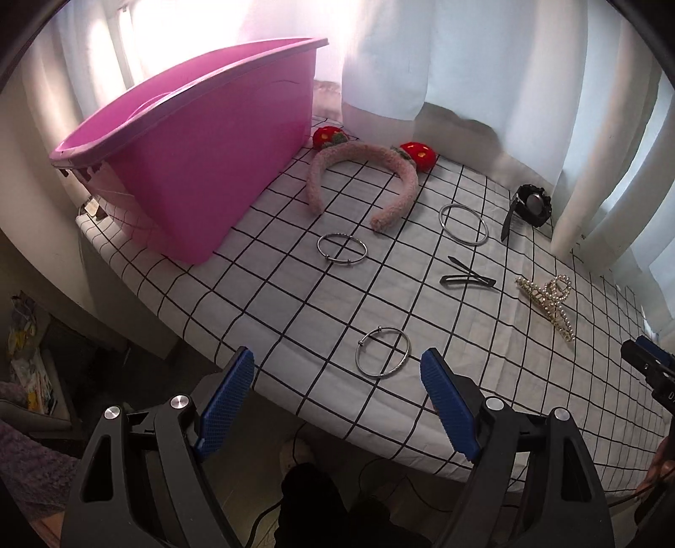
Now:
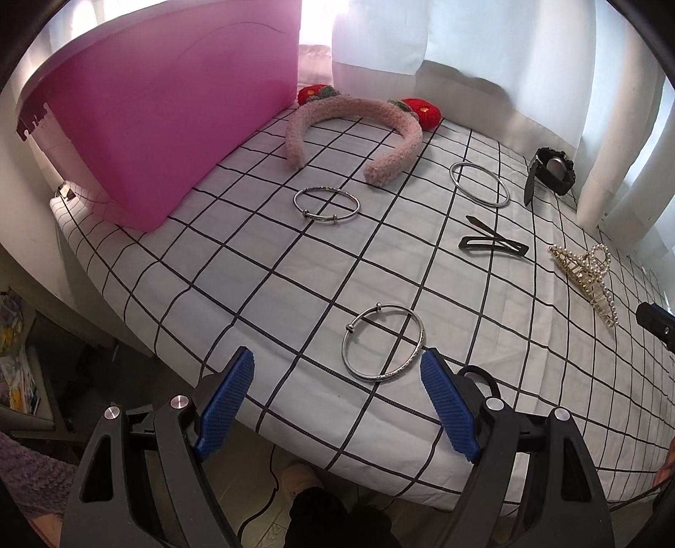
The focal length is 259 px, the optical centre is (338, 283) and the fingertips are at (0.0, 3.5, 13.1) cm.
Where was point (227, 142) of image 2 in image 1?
[257, 187]
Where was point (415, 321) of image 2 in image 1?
[405, 338]
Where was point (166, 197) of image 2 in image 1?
[212, 237]
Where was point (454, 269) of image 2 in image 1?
[435, 300]
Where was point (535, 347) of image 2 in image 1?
[494, 357]
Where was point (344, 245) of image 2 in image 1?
[356, 282]
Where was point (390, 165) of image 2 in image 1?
[390, 216]
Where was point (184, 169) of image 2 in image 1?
[224, 213]
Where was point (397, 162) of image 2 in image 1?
[396, 213]
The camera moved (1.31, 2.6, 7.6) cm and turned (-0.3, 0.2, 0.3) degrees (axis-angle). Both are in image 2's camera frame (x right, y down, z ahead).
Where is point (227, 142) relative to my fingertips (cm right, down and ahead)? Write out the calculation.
Match in image 1: (257, 187)
Lens distortion: too large to triangulate
Depth ≈ 23.0 cm
Right of the camera ≈ -11.9 cm
Down from the camera ≈ -15.1 cm
Offset = (right, down, depth) - fingertips = (-11.9, -15.1, 23.0) - (0.0, 3.5, 13.1) = (-11.9, -18.6, 9.9) cm
Would the fingertips close on that exact spot? no
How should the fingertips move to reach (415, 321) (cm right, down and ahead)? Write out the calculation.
Match in image 1: (405, 338)
Lens distortion: too large to triangulate
Depth ≈ 15.8 cm
Right of the camera ≈ 4.9 cm
Down from the camera ≈ 2.4 cm
Offset = (right, down, depth) - fingertips = (4.9, 2.4, 15.8) - (0.0, 3.5, 13.1) = (4.9, -1.1, 2.7) cm
Would the fingertips close on that exact spot? no
